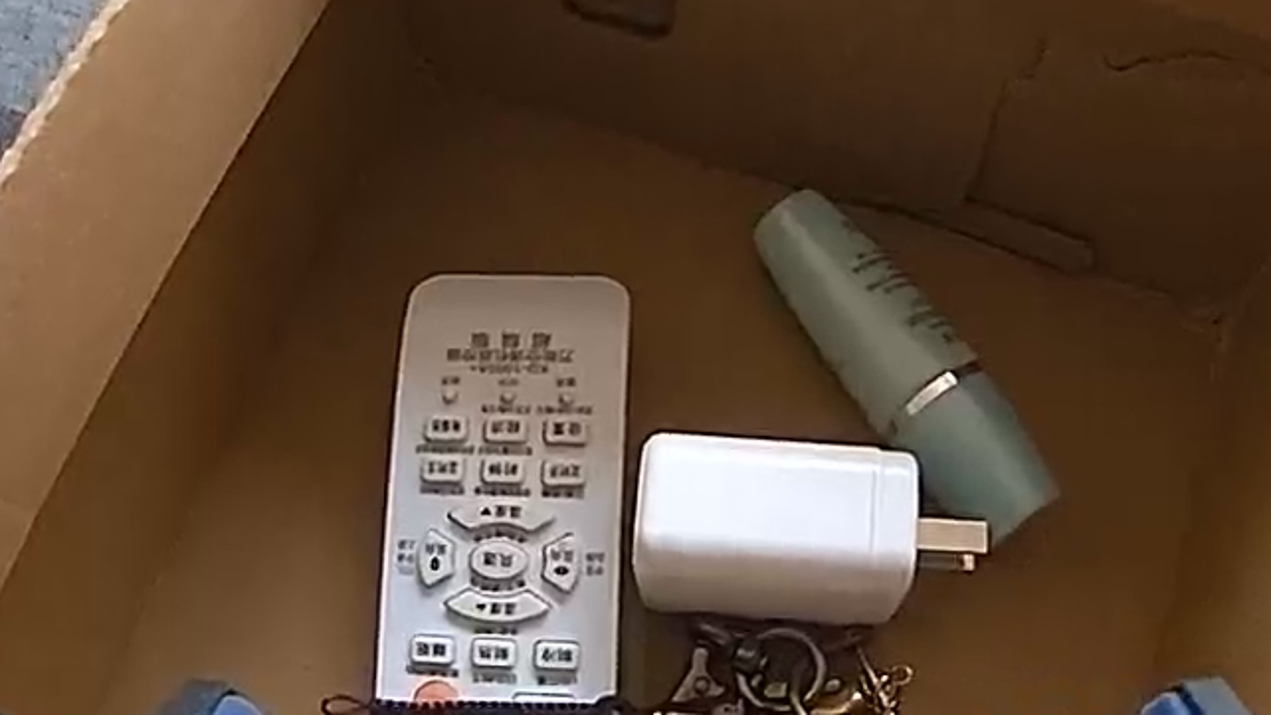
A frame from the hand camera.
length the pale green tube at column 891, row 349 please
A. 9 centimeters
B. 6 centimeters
A

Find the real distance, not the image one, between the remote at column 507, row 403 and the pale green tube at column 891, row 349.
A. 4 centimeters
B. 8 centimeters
B

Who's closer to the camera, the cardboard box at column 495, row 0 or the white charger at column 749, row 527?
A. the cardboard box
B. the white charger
B

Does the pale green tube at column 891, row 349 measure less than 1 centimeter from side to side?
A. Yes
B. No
B

